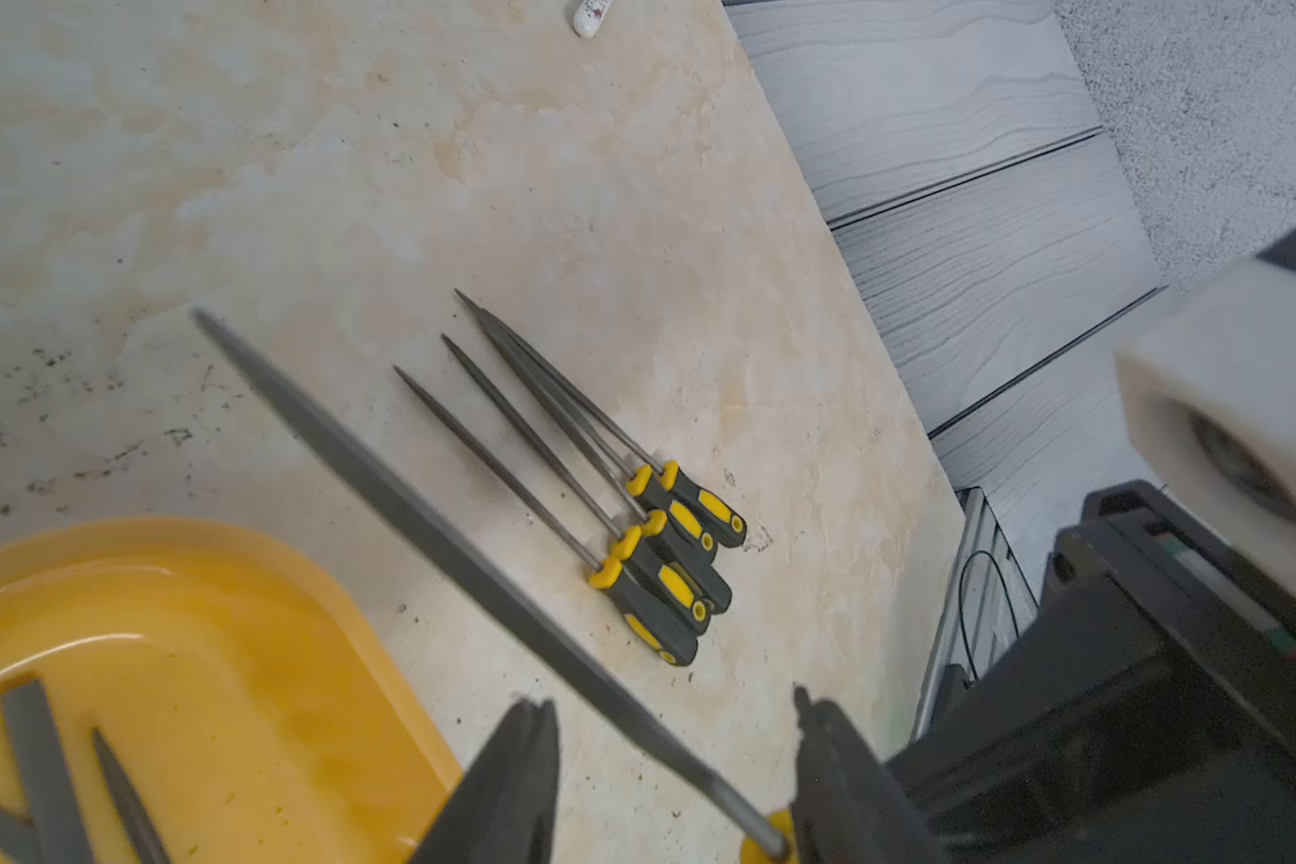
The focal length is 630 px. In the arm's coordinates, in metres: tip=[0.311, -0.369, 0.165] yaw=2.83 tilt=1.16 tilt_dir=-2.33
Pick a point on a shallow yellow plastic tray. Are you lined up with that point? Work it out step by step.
Shallow yellow plastic tray: pixel (191, 641)
Where the gripper would land if lowered vertically: (386, 711)
Gap right in the image: about -0.032 m
Gap up in the image: about 0.016 m
Image right, in the arm's axes = (cos(yaw), sin(yaw)) = (cos(2.83), sin(2.83)) = (-0.952, 0.307)
Image up, in the arm's axes = (-sin(yaw), cos(yaw)) = (-0.307, -0.952)
Move = gap right * image right + gap up * image up = -0.032 * (-0.952, 0.307) + 0.016 * (-0.307, -0.952) = (0.026, -0.025) m
Target = tip + move = (0.311, -0.369) + (0.026, -0.025) = (0.337, -0.394) m
Distance to move = sqrt(0.026^2 + (-0.025)^2) = 0.036 m
Lined up (within 0.02 m)? 0.036 >= 0.02, so no
